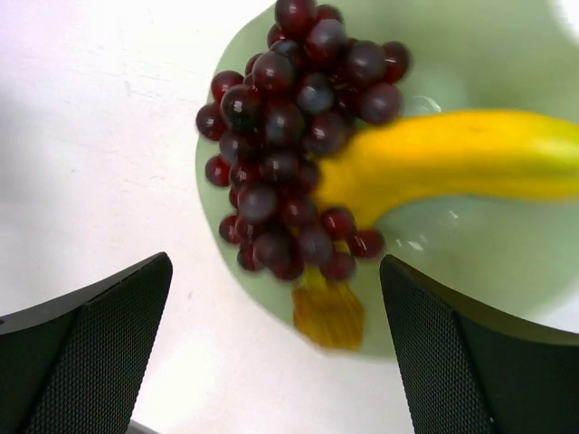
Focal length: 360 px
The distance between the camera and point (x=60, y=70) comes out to 332 millimetres.
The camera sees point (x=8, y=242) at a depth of 427 millimetres.
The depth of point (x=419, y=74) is 216 millimetres.
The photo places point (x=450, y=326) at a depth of 88 millimetres.
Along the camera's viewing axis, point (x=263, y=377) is 343 millimetres out.
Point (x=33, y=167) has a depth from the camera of 378 millimetres.
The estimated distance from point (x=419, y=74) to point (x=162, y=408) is 426 millimetres.
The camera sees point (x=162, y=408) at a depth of 406 millimetres.
